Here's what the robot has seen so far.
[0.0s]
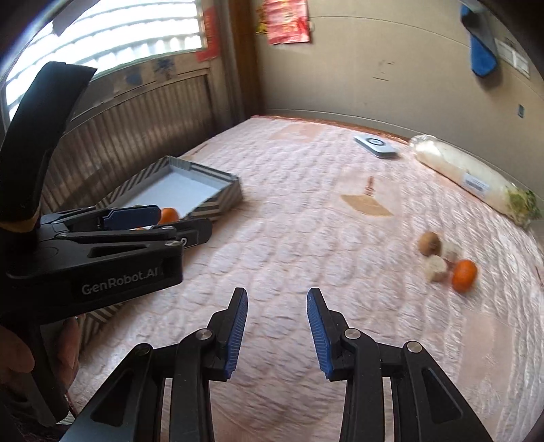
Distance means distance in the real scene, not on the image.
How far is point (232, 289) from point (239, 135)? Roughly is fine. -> ~435 mm.
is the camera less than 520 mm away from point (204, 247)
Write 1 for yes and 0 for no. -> 1
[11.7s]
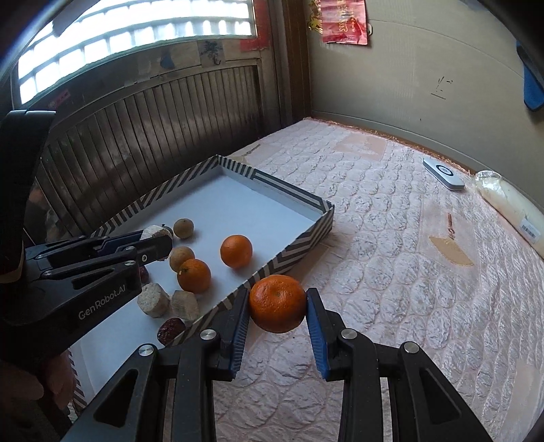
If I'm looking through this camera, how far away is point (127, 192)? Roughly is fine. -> ~352 mm.
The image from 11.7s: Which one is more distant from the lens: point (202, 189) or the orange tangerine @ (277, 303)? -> Point (202, 189).
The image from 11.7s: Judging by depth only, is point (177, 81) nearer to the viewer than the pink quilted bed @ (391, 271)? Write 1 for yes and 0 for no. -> 0
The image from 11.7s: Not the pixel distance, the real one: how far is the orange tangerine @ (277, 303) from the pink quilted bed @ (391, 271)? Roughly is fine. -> ~145 mm.
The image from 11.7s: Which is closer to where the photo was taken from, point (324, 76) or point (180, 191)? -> Point (180, 191).
